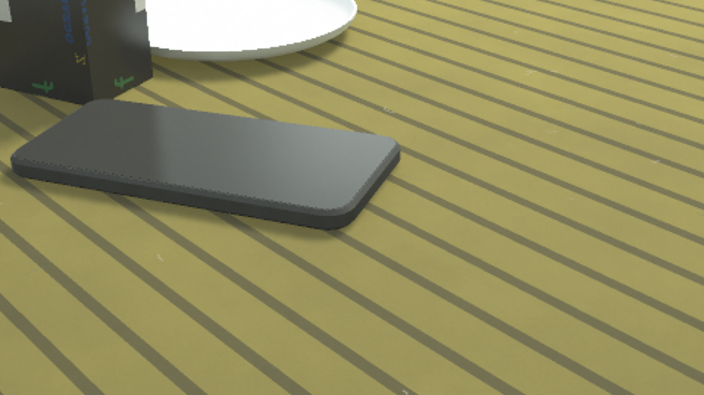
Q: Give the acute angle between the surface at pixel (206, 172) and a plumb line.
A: 90°
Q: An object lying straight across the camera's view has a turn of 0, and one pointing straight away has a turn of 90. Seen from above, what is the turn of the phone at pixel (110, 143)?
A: 20°
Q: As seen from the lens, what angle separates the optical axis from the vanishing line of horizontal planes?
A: 27°
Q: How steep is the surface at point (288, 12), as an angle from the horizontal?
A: 0°
